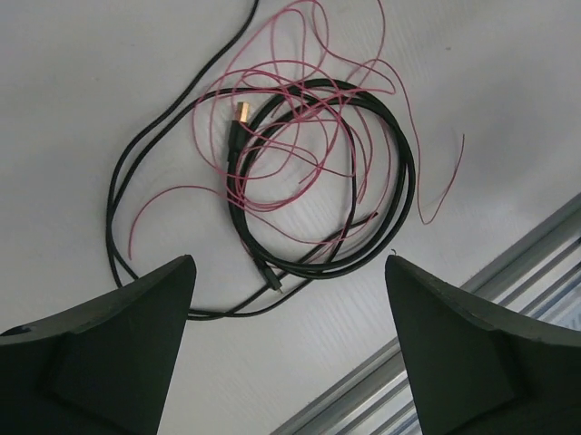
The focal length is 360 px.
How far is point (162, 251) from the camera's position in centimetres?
24.8

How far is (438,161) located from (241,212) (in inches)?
6.90

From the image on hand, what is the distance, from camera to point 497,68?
30.4 cm

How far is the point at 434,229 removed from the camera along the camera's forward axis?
1.056 feet

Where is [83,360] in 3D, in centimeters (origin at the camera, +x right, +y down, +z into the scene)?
(-4.3, 2.8, 7.3)

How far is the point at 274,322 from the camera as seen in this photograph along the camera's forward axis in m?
0.290

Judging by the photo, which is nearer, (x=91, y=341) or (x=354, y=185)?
(x=91, y=341)

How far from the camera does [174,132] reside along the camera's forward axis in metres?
0.233

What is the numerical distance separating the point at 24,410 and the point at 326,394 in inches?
12.00

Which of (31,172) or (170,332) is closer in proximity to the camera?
(170,332)

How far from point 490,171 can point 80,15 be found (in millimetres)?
338

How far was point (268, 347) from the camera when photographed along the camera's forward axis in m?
0.294

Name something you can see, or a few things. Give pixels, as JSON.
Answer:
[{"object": "cables", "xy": [238, 154]}]

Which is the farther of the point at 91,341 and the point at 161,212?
the point at 161,212

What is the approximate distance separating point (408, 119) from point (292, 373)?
0.236 metres

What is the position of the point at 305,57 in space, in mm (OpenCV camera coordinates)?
(9, -117, 249)

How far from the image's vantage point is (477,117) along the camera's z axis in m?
0.309

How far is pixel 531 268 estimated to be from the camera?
1.245 feet
